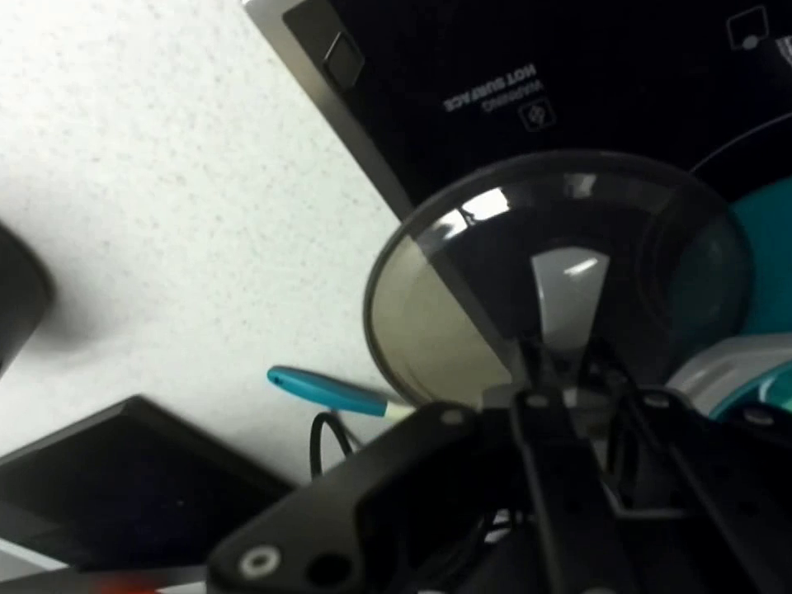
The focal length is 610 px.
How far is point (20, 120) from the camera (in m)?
0.246
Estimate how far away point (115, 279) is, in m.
0.314
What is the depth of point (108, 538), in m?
0.574
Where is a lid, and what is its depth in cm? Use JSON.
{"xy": [578, 244], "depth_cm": 16.3}
